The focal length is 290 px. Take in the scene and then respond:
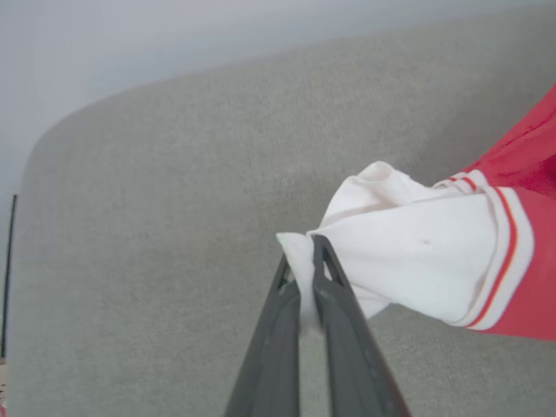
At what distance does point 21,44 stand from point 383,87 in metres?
0.462

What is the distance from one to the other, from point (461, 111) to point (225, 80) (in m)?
0.244

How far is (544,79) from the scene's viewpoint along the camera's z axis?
241mm

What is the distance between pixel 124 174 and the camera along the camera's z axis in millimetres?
287

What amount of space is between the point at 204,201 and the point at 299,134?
0.107 meters

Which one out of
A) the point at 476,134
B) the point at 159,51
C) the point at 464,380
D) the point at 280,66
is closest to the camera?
the point at 464,380

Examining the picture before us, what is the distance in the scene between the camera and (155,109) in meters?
0.313

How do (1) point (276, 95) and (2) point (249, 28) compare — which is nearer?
(1) point (276, 95)

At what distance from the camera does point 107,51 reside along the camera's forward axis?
0.408m

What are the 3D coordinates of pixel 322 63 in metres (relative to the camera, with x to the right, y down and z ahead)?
(0.048, -0.157, 0.299)

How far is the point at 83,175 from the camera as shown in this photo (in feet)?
0.974

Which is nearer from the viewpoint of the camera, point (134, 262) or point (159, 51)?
point (134, 262)

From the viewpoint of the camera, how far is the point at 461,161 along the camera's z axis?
22.9 cm

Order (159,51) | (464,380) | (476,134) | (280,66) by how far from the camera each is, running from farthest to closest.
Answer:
1. (159,51)
2. (280,66)
3. (476,134)
4. (464,380)

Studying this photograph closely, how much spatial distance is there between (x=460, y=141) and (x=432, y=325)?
160mm

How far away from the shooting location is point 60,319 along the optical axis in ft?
0.806

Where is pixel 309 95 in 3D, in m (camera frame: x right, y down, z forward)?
(0.032, -0.115, 0.285)

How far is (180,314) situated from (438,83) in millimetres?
314

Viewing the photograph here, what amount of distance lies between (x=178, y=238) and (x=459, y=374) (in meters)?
0.234

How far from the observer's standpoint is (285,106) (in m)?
0.283

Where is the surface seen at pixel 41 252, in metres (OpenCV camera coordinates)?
(-0.211, 0.039, 0.274)

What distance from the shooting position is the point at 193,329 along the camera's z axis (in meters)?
0.220

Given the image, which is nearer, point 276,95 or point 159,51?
point 276,95
